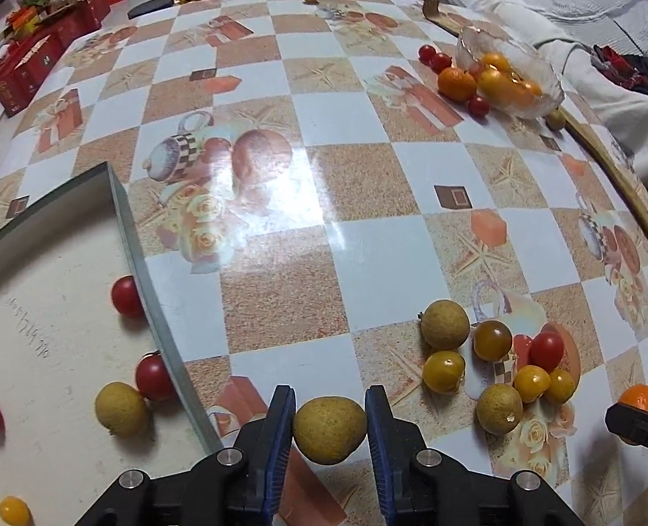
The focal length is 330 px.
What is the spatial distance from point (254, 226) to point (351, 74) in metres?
0.18

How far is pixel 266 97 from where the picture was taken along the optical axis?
245 millimetres

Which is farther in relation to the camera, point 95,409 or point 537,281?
point 537,281

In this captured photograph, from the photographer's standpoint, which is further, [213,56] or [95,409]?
[213,56]

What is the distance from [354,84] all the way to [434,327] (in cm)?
22.2

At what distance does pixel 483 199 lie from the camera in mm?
217

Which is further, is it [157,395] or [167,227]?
[167,227]

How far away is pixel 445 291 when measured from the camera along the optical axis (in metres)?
0.18

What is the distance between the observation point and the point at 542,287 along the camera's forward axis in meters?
0.19

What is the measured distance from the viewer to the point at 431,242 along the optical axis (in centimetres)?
19.6

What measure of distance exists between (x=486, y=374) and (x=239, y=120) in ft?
0.80

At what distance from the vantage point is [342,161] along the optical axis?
0.22m

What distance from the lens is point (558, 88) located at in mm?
252

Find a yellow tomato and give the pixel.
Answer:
[14,511]

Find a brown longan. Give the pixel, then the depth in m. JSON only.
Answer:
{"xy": [329, 430], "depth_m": 0.097}

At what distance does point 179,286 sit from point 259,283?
0.05m

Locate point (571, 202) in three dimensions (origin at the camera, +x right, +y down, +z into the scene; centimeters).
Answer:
(22.1, -6.4, 23.3)

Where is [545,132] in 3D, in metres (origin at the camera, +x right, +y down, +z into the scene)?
(0.233, -0.151, 0.276)

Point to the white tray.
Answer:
(35, 319)

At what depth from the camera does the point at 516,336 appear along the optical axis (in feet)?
0.57
